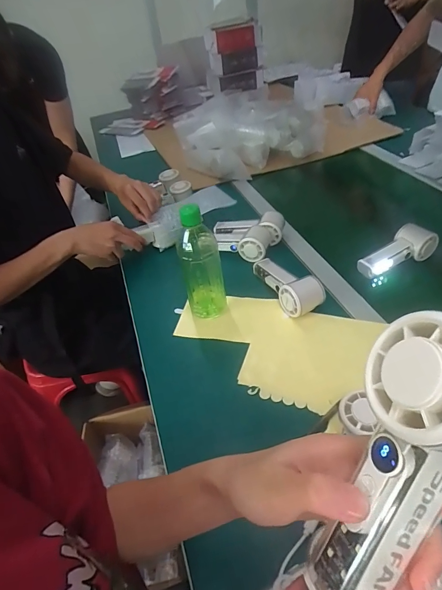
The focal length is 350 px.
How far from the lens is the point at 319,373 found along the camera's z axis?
1.613 feet

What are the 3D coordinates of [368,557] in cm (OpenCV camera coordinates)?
(6.9, 12.3, 16.3)

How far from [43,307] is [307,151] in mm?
845

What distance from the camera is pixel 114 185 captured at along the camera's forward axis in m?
0.804

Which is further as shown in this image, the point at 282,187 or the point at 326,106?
the point at 326,106

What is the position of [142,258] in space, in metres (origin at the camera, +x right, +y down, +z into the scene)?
(-0.170, -0.080, 0.762)

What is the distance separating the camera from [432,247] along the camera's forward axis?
665 mm

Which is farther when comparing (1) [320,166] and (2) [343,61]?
(2) [343,61]

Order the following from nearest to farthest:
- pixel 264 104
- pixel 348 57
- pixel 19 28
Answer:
pixel 264 104 < pixel 19 28 < pixel 348 57

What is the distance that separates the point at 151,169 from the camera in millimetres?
1289

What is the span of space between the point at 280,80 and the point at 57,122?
1036 millimetres

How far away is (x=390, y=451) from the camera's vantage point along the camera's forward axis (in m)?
0.165

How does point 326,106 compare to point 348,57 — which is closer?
point 326,106

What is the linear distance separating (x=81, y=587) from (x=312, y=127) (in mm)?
1173

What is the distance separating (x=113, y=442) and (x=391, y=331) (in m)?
0.862

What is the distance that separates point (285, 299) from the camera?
1.938ft

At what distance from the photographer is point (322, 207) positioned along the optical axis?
3.646 feet

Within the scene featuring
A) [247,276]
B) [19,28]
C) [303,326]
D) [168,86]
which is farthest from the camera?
[168,86]

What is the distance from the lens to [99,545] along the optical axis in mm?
292

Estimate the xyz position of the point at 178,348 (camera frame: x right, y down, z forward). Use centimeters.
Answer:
(-7.1, 9.0, 58.3)

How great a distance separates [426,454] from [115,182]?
2.605 feet

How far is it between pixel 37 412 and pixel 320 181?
104.8 centimetres

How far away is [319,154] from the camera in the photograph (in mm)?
1085
